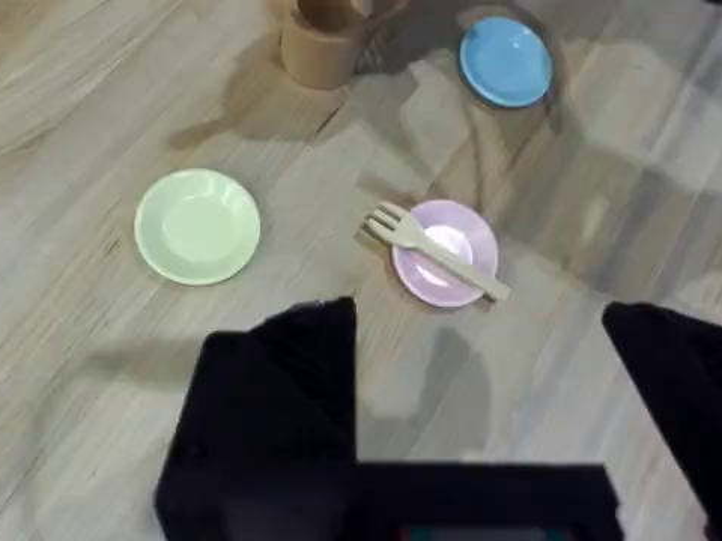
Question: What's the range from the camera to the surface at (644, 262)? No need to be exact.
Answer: 44 centimetres

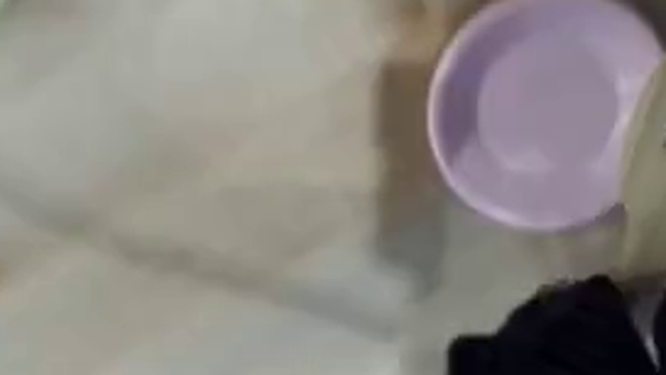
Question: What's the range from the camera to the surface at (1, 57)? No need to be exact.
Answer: 28 centimetres

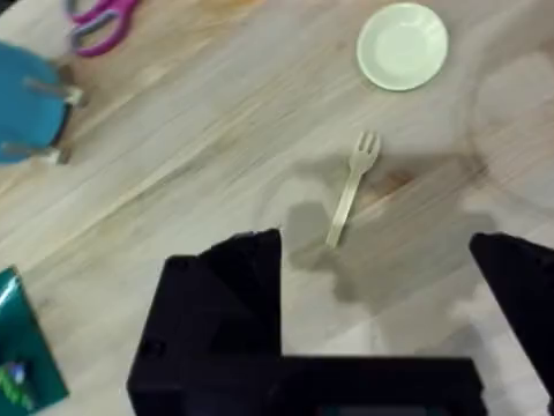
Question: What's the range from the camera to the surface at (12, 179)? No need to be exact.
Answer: 49 centimetres

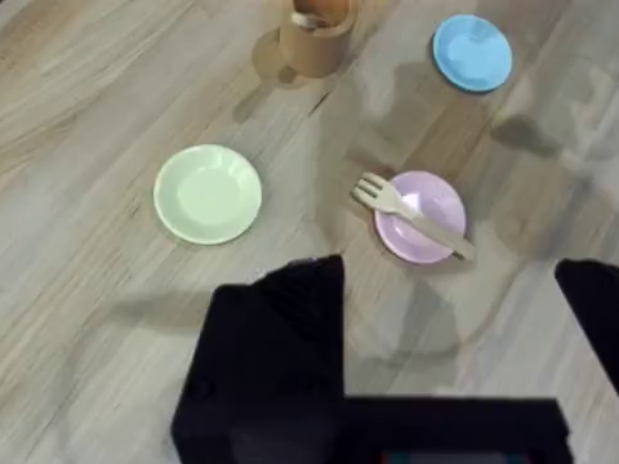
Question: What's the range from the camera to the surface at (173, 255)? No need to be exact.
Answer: 36 centimetres

